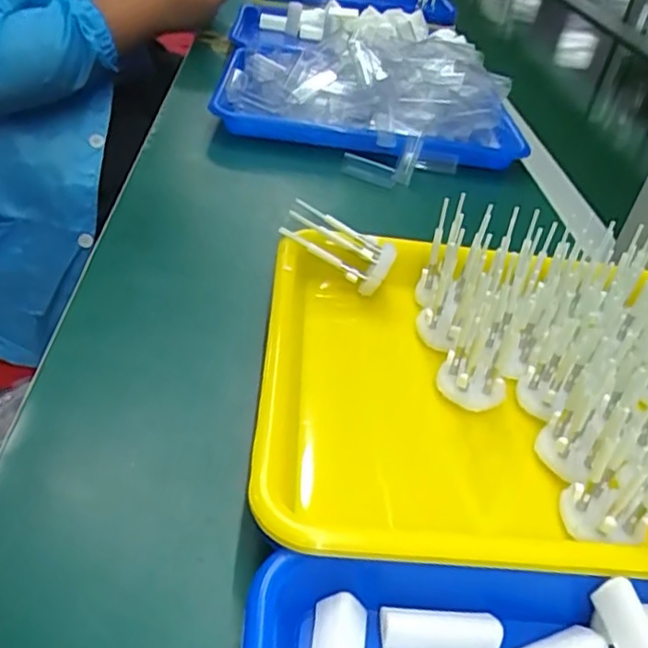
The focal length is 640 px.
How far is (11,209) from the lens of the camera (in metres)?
0.90

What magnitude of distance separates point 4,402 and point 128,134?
1.979ft

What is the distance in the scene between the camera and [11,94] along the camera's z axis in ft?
2.71

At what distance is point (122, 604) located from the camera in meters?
0.27

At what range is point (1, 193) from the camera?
88.6cm

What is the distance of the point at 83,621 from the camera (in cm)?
26.9

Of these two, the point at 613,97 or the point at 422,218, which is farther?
the point at 613,97

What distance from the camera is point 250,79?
73.0 centimetres

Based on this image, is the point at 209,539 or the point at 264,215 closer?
the point at 209,539

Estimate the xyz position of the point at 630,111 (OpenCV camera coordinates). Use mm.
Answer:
(989, -687, 2079)

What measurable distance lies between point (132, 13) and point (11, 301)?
1.717 ft

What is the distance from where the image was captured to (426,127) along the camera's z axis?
68.3 centimetres

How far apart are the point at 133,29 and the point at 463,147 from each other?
2.405ft

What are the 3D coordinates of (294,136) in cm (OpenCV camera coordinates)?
(-3.1, -19.5, 67.1)

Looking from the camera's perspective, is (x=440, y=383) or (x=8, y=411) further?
(x=8, y=411)

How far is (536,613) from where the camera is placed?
0.27 m

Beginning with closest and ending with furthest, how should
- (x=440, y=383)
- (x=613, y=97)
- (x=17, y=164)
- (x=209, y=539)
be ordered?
1. (x=209, y=539)
2. (x=440, y=383)
3. (x=17, y=164)
4. (x=613, y=97)

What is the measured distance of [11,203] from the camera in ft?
2.92

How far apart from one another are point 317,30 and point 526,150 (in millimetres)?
463

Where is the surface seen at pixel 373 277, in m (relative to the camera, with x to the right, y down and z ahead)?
(0.033, -0.030, 0.421)

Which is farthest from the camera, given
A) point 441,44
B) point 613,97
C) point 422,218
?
point 613,97

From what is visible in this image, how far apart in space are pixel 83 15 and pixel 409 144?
456 mm

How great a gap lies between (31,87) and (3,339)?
1.474 feet
